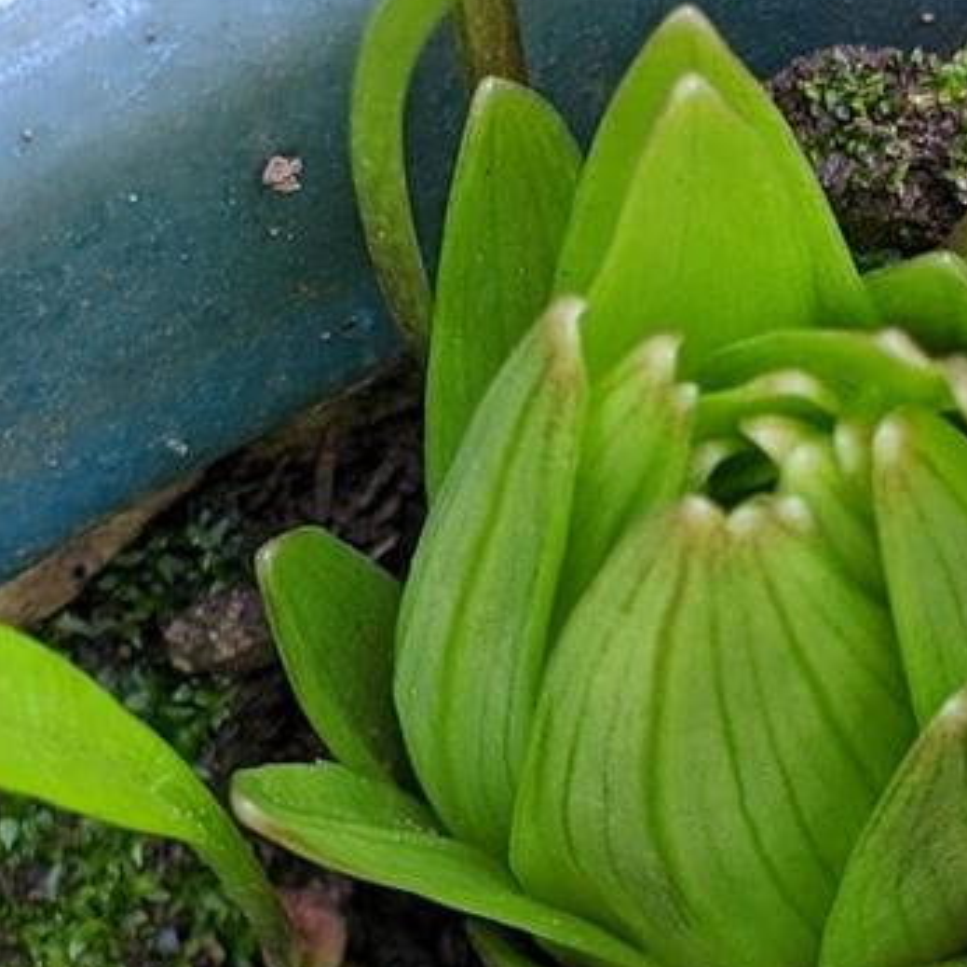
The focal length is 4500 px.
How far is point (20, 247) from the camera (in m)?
0.37
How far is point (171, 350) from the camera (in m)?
0.39
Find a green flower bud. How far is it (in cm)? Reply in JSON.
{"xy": [750, 582], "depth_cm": 32.8}
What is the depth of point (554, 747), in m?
0.34
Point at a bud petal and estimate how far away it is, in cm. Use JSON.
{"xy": [487, 585], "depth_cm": 34.1}
